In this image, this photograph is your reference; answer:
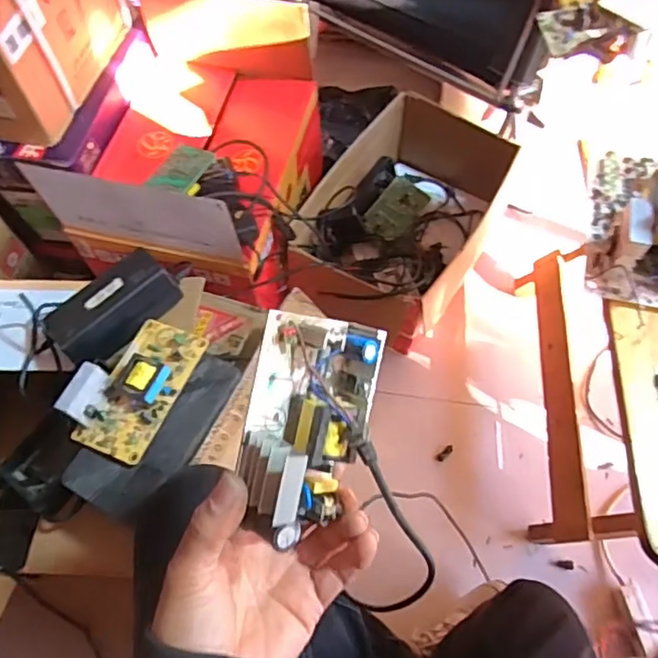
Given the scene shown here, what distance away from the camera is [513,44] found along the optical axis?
0.937 metres

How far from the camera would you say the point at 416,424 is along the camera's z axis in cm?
100.1

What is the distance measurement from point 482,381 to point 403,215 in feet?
1.128

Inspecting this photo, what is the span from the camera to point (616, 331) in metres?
0.468

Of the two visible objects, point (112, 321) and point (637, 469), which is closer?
point (637, 469)

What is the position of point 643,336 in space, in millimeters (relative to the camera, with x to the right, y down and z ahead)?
(247, 6, 460)

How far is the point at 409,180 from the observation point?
112.7cm

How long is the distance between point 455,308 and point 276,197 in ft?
1.330

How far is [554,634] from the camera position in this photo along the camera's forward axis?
2.128 feet

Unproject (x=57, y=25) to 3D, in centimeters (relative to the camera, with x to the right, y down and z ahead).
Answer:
(-37.4, -41.9, 82.7)

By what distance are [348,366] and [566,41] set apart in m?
0.477

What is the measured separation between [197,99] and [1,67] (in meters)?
0.297

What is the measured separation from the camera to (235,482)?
0.312 m

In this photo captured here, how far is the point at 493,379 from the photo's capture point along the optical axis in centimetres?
109.7

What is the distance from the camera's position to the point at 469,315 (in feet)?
3.713

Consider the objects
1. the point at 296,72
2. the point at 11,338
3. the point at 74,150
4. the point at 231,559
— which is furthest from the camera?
the point at 296,72

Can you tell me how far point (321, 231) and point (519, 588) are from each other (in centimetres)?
60.8

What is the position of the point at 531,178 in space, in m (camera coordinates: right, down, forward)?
(0.372, -0.277, 1.078)

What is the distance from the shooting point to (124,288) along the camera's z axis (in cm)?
72.5

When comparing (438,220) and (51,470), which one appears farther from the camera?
(438,220)

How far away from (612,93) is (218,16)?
2.022 feet

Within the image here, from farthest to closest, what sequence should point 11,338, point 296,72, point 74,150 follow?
point 296,72
point 74,150
point 11,338

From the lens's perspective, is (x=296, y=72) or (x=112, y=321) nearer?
(x=112, y=321)
